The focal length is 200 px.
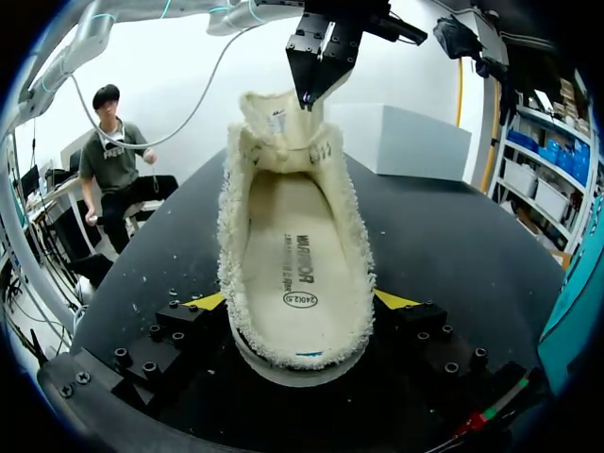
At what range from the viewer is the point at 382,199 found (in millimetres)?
271

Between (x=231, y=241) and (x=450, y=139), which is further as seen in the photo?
(x=450, y=139)

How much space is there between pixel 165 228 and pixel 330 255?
7.47 inches

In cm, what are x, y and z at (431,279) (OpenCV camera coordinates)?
(10.9, 4.7, 14.0)

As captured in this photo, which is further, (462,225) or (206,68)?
(206,68)

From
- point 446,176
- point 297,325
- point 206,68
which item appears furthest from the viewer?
point 206,68

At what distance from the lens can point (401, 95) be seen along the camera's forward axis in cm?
129.1

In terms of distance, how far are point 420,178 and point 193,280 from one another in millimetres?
447

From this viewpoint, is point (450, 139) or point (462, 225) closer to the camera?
point (462, 225)

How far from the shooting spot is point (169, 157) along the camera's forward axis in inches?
54.39

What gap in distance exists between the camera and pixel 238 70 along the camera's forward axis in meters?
1.123

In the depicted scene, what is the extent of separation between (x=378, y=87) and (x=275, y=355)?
1781 mm

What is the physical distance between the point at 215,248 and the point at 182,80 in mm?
1727

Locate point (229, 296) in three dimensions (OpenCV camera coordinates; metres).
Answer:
(-0.033, 0.032, 0.079)

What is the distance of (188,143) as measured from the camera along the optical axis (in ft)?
4.469

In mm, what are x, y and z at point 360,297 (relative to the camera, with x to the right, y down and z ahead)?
(28, 36, 90)

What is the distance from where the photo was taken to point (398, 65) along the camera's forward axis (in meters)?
1.134

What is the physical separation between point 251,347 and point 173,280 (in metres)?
0.104

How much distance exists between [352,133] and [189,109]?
1.462 meters

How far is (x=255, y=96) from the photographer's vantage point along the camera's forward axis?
0.568ft

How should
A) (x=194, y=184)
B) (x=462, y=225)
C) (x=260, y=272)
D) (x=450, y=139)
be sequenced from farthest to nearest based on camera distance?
1. (x=450, y=139)
2. (x=194, y=184)
3. (x=462, y=225)
4. (x=260, y=272)

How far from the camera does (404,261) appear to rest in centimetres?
16.1

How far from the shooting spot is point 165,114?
1183 mm
